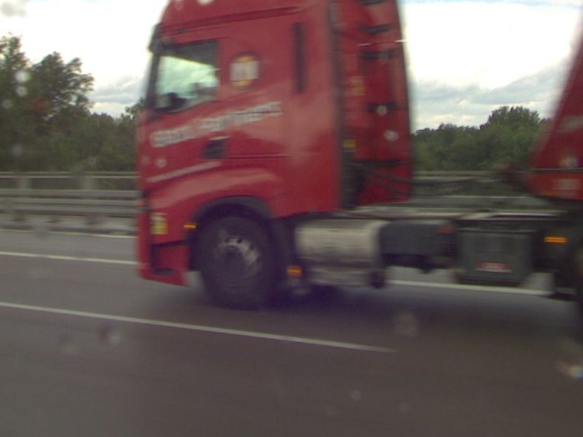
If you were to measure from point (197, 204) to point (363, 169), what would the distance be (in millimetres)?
1959

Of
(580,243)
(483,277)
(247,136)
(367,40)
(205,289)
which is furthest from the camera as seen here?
(205,289)

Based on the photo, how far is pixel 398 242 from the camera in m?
7.58

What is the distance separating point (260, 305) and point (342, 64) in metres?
2.71

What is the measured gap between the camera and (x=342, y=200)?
25.3 feet

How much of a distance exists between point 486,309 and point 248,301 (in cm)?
259

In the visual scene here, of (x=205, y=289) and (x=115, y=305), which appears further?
(x=205, y=289)

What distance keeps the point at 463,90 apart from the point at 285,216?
2742 mm

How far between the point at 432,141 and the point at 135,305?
13.8ft

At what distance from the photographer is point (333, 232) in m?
7.75

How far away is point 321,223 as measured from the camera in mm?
8724

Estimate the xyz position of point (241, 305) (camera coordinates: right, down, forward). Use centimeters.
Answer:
(-57, 93, 857)

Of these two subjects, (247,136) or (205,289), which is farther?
(205,289)

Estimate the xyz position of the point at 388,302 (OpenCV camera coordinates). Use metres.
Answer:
(1.06, 0.91, 8.91)

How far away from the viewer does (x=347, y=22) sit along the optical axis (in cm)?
765

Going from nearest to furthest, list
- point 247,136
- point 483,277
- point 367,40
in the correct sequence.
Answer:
point 367,40 → point 247,136 → point 483,277

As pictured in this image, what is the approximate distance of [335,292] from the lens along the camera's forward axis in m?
9.60

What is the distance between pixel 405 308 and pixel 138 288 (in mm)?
3278

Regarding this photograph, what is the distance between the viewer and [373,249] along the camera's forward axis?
7.67 metres

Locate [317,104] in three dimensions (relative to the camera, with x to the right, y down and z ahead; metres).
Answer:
(0.25, -1.12, 7.80)

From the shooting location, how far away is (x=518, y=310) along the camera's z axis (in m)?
8.57

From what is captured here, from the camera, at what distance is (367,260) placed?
7.78 meters

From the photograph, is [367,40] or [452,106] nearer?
[367,40]
